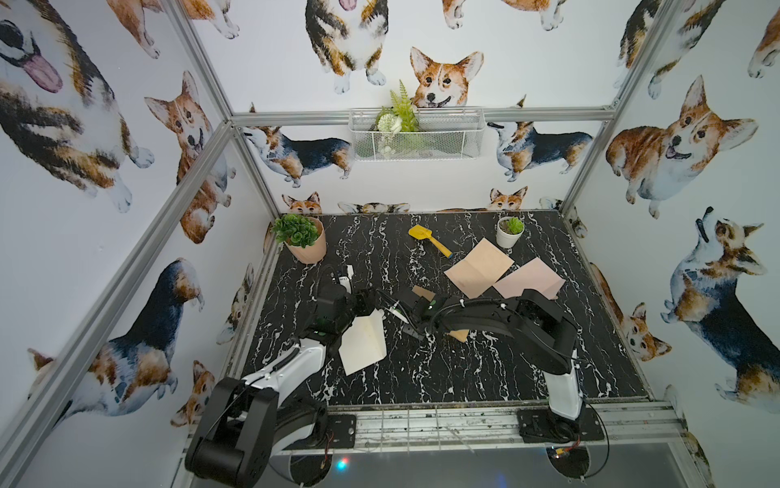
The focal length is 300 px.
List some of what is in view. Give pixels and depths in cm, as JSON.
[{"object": "small plant in white pot", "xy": [509, 229], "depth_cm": 106.1}, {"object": "yellow toy shovel", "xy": [420, 233], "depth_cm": 115.1}, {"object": "aluminium front rail", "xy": [424, 429], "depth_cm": 76.6}, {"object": "green plant in terracotta pot", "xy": [304, 237], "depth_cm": 96.0}]
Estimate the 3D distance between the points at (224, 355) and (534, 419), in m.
0.896
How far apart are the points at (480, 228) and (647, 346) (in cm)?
62.6
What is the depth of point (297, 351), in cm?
56.7
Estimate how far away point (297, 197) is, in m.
1.205
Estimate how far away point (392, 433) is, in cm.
75.8
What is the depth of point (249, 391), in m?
0.456
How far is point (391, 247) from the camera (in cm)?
113.8
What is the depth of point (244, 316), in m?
1.015
